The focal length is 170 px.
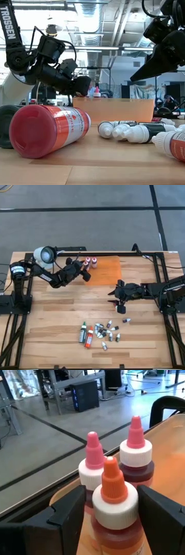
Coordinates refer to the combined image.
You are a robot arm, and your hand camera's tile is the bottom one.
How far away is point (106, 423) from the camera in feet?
8.411

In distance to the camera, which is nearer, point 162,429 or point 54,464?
point 162,429

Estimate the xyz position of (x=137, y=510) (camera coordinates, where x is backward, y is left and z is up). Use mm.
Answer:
(-94, -25, -27)

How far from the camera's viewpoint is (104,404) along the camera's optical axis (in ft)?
10.819

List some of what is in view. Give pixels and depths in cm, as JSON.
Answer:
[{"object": "pink-tipped bottle", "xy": [93, 462], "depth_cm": 11.3}, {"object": "dark red bottle", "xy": [137, 458], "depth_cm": 12.9}, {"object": "upright orange bottle", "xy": [114, 504], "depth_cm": 9.0}]

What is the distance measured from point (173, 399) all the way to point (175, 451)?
0.605ft

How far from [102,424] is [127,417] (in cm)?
43.2

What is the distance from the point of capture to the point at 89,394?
303.2 centimetres

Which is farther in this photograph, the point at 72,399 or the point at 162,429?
the point at 72,399

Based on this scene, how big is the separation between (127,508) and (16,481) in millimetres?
1746

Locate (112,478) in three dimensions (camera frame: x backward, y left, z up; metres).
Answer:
(-0.087, -0.011, -0.008)

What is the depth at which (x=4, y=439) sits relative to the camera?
2529 mm

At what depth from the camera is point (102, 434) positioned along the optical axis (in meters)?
2.261

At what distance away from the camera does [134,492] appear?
9.7 cm

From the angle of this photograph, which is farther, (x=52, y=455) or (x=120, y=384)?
(x=120, y=384)

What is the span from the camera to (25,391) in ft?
13.091

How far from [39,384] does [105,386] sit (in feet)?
4.405

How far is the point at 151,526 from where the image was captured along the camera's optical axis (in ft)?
0.266
